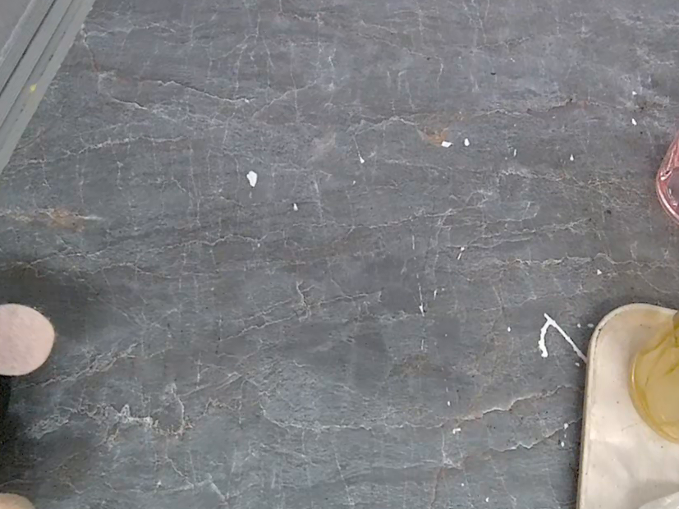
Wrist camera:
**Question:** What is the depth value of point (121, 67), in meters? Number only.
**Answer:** 0.396

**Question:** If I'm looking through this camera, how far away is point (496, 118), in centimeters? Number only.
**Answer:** 37.5

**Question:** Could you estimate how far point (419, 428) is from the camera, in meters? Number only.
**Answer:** 0.295

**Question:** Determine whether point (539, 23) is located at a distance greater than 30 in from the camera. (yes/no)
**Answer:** no

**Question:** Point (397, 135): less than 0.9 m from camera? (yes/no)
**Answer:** yes

